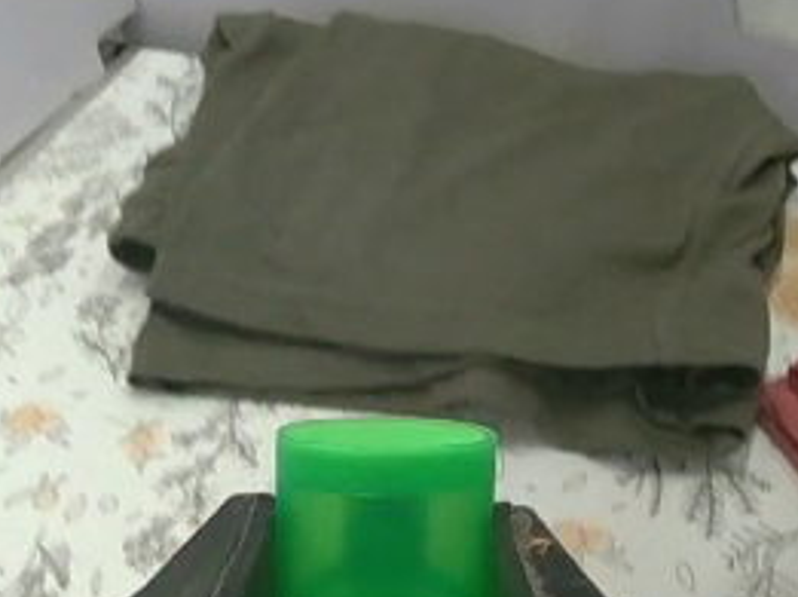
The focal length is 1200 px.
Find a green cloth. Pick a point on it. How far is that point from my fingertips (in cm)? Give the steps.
Where the fingertips would meet: pixel (380, 526), depth: about 14.9 cm
Green cloth: pixel (399, 215), depth: about 46.2 cm
Forward = object depth - fingertip depth = 46.2 - 14.9 = 31.3 cm
Right of the fingertips: about 0.4 cm
Down from the fingertips: about -8.1 cm
Total distance = sqrt(forward^2 + right^2 + down^2) = sqrt(31.3^2 + 0.4^2 + (-8.1)^2) = 32.3 cm
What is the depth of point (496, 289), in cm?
43.0
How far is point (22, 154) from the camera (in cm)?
59.6
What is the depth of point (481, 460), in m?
0.136
